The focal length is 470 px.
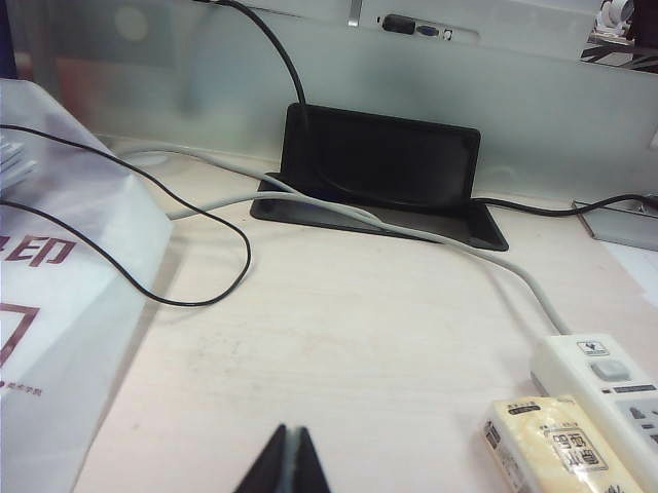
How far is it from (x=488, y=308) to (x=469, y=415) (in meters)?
0.118

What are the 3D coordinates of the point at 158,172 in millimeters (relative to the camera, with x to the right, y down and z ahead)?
(-196, -83, 513)

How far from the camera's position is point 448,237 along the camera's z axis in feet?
1.573

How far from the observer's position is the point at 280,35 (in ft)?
1.662

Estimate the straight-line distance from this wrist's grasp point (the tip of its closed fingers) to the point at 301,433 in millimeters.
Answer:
165

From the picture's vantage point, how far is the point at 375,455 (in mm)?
256

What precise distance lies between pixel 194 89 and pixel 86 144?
18.0 cm

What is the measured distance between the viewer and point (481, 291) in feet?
1.323

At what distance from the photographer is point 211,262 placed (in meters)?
0.385

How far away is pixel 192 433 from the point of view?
252 millimetres

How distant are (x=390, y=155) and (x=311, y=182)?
0.316 ft

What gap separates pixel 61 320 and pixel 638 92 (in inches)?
23.70

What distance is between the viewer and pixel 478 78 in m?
0.527

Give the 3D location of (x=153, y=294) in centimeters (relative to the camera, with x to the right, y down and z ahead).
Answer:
(-13.5, 3.4, 34.4)

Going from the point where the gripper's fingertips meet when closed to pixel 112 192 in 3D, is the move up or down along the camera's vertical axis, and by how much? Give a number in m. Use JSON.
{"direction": "up", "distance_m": 0.082}

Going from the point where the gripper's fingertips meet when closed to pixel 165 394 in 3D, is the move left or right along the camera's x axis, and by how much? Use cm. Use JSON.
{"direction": "left", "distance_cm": 9.0}

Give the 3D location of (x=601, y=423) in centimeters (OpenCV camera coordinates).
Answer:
(14.4, 9.6, 25.6)

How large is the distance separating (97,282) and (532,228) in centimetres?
43.5

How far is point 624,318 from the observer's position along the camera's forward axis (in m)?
0.397

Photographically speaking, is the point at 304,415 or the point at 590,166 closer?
the point at 304,415

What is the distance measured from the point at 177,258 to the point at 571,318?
0.328m

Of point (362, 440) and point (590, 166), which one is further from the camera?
point (590, 166)

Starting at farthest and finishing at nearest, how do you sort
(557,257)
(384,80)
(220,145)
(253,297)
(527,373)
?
1. (220,145)
2. (384,80)
3. (557,257)
4. (253,297)
5. (527,373)

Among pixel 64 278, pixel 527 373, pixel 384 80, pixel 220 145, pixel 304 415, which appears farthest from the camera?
pixel 220 145

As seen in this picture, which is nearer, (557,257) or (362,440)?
(362,440)

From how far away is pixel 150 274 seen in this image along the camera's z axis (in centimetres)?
33.3

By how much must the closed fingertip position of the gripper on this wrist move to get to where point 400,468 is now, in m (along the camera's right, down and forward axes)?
(0.043, 0.081, 0.156)
